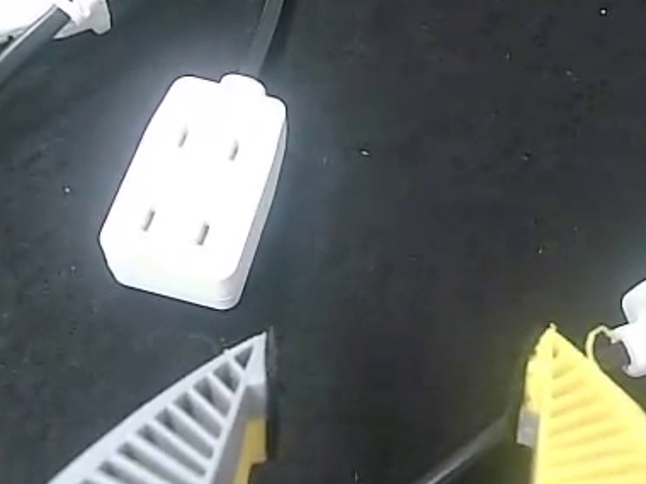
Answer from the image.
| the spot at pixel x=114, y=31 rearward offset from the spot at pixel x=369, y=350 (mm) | 30 |
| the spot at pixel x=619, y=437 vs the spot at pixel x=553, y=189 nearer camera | spot at pixel x=619, y=437 |
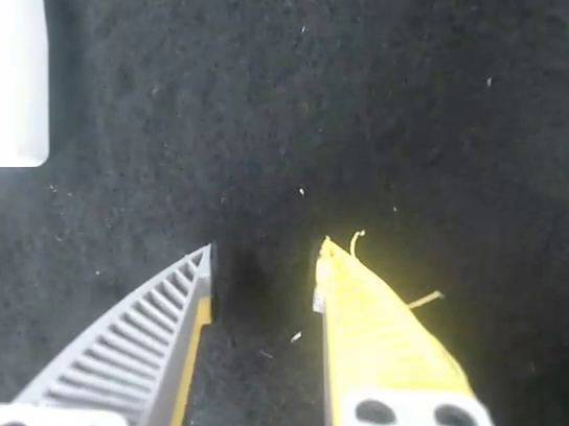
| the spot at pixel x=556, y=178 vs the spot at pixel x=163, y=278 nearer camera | spot at pixel x=163, y=278 |
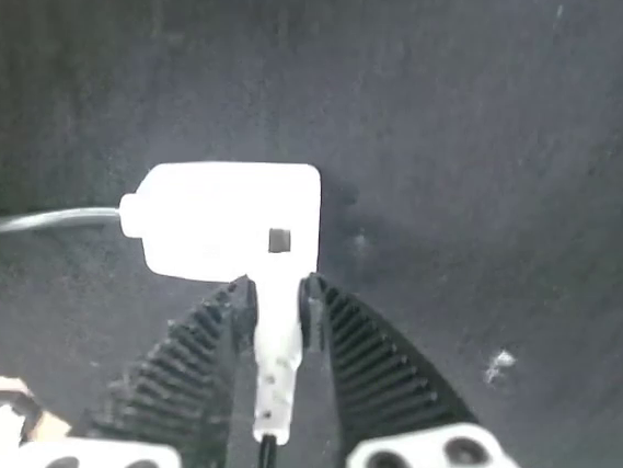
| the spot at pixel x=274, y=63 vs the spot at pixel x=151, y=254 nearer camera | spot at pixel x=274, y=63 |
